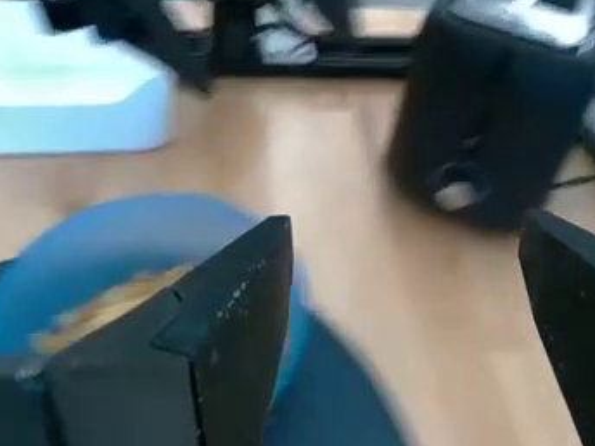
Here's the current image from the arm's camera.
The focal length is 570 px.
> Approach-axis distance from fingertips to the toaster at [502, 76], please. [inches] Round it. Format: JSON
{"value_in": 12}
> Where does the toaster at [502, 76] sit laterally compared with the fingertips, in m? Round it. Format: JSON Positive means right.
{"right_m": 0.10}
